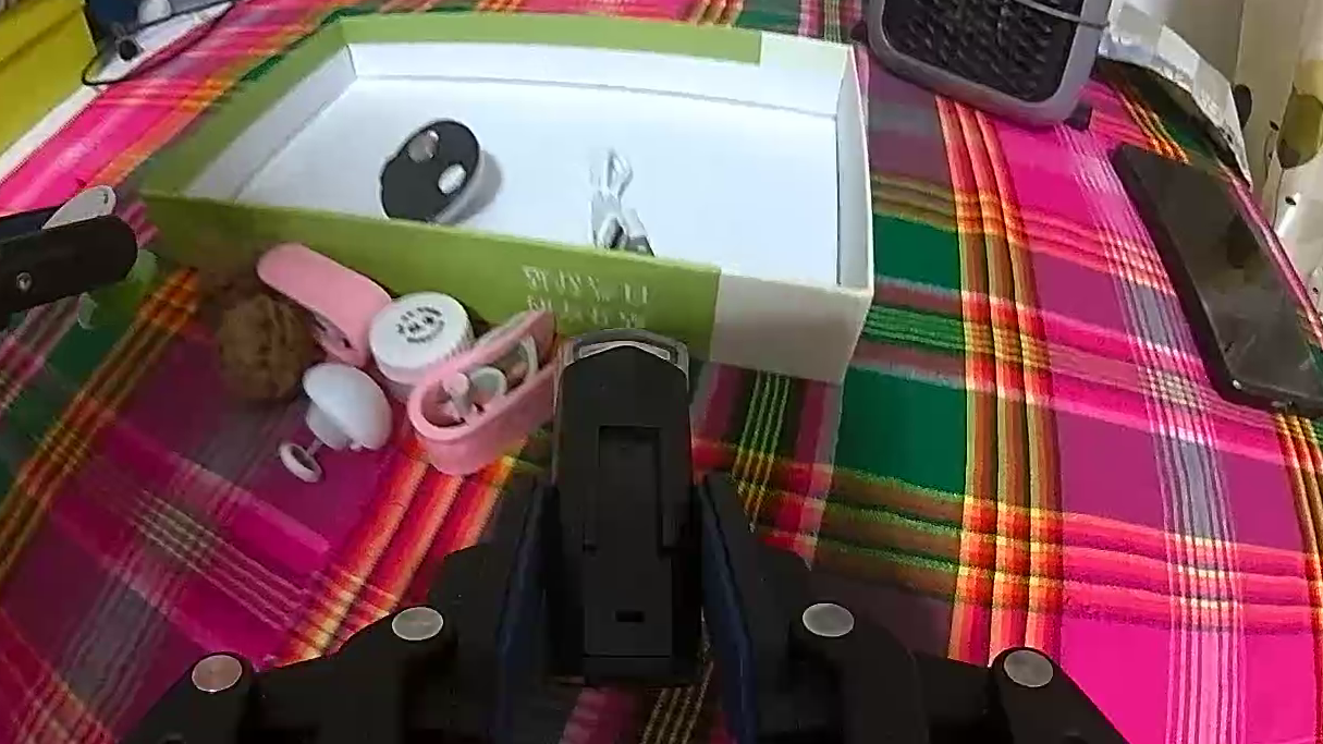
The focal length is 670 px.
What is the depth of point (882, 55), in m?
0.302
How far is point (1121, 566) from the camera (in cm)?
13.1
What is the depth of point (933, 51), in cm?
27.5
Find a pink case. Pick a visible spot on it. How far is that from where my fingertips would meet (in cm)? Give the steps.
Where the fingertips would meet: at (618, 511), depth ≈ 12.9 cm
Pink case: at (456, 449), depth ≈ 15.2 cm
Forward = object depth - fingertip depth = 15.2 - 12.9 = 2.3 cm
Right of the fingertips ≈ -3.8 cm
Down from the fingertips ≈ -0.8 cm
Distance = sqrt(forward^2 + right^2 + down^2) = sqrt(2.3^2 + (-3.8)^2 + (-0.8)^2) = 4.5 cm
